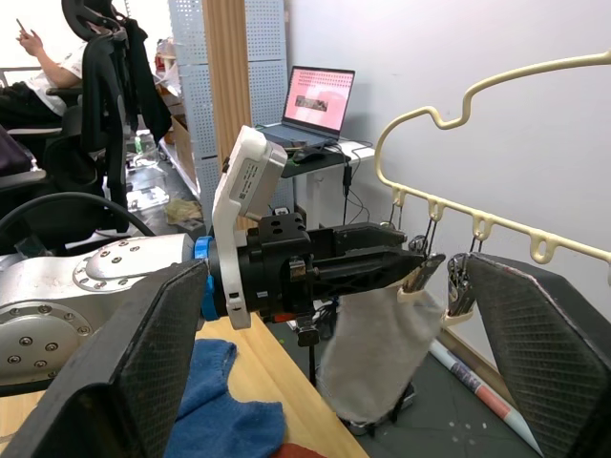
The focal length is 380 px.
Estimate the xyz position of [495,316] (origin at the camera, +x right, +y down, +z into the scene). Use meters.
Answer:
(0.047, 0.022, 0.091)

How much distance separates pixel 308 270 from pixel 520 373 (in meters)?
0.138

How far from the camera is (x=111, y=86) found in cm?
114.9

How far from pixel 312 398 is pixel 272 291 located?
0.764ft

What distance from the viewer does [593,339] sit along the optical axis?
62 mm

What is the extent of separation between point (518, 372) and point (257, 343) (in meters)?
0.408

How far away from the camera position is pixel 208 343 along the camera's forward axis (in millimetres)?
437

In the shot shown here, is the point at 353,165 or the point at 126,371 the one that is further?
the point at 353,165

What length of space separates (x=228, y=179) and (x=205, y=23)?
320 millimetres

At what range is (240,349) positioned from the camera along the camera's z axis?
1.474ft

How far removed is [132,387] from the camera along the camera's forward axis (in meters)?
0.062

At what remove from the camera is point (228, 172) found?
7.45 inches

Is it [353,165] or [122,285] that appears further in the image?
[353,165]

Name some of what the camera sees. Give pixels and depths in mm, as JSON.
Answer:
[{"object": "light grey sock", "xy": [372, 349], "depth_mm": 314}]

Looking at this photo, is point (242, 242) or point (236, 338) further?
point (236, 338)

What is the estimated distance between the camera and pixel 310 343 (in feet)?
0.764

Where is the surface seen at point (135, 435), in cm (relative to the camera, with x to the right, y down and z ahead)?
(-2.9, 3.5, 6.3)

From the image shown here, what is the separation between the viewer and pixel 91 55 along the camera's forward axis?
1077 mm
